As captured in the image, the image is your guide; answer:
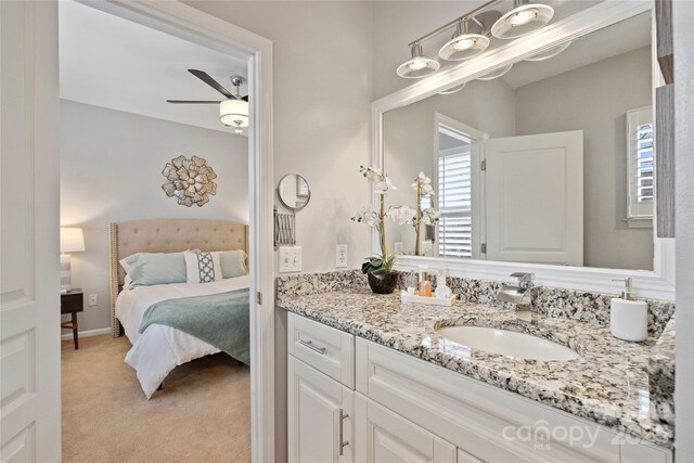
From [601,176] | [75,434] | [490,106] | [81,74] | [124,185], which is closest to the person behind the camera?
[601,176]

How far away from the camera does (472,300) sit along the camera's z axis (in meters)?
1.37

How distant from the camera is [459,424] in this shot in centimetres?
78

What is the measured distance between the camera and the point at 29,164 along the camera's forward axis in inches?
34.2

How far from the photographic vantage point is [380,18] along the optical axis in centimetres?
179

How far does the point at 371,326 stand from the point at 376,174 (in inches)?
33.7

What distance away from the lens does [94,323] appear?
3740 millimetres

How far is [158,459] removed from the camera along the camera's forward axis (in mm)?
1745

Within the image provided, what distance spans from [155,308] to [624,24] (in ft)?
10.4

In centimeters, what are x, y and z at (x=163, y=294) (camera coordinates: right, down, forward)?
(-176, 60, 308)

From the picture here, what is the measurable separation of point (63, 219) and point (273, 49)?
350cm

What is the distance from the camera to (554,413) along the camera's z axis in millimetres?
626

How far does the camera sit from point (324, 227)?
1.64 meters

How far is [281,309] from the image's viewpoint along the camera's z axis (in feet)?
4.77

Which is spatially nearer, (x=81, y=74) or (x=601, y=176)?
(x=601, y=176)

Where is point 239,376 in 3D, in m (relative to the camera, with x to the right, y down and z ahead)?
(-0.91, 1.23, 2.72)

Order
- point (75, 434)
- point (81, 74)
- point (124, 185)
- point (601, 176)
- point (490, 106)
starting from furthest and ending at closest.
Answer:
point (124, 185) > point (81, 74) > point (75, 434) > point (490, 106) > point (601, 176)

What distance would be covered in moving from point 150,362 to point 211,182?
2.75 meters

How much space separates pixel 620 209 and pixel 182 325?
266 centimetres

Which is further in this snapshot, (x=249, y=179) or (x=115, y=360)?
(x=115, y=360)

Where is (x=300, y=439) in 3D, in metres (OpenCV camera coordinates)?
(-0.19, 0.86, 1.33)

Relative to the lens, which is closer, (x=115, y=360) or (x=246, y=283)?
(x=115, y=360)

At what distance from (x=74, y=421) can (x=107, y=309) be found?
209 cm
